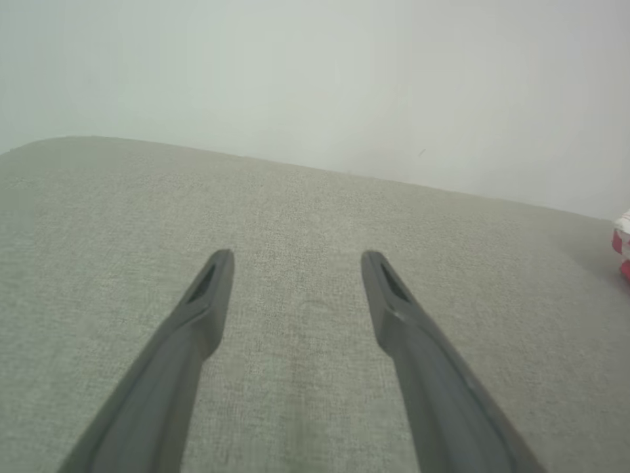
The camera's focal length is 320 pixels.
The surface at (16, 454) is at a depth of 11.5 cm.
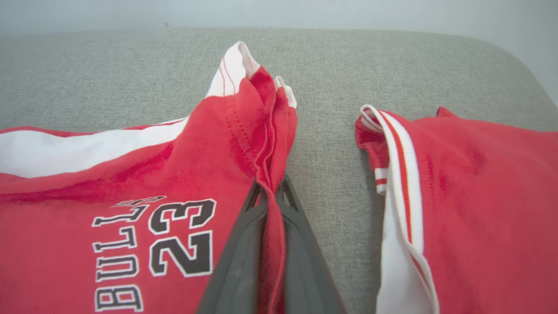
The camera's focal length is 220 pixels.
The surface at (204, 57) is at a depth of 22.1 cm.
